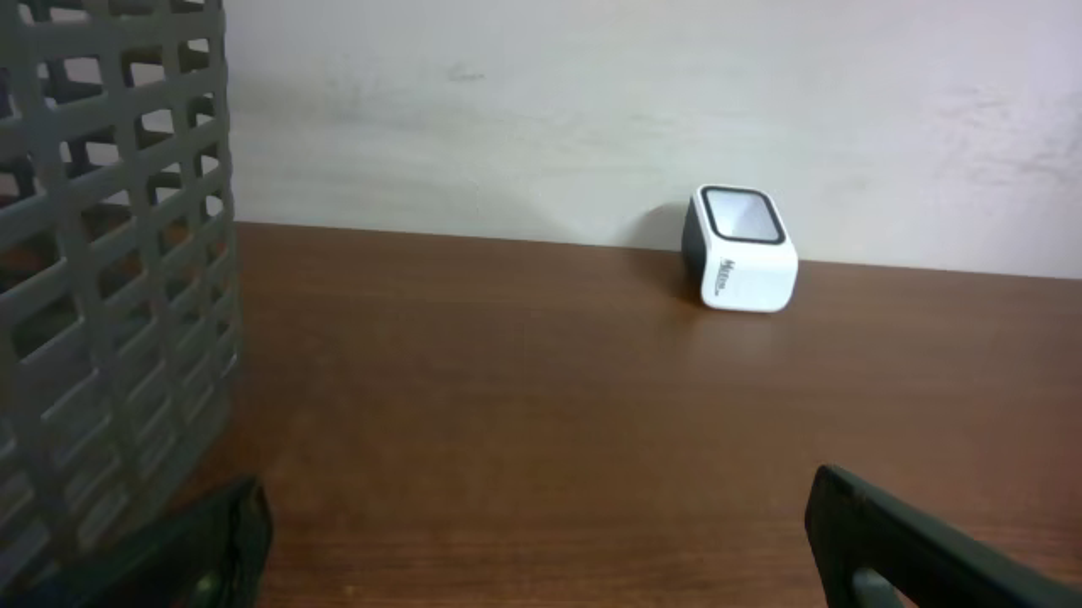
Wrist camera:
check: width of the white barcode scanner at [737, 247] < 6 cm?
Nope.

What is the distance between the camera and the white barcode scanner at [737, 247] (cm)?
51 cm.

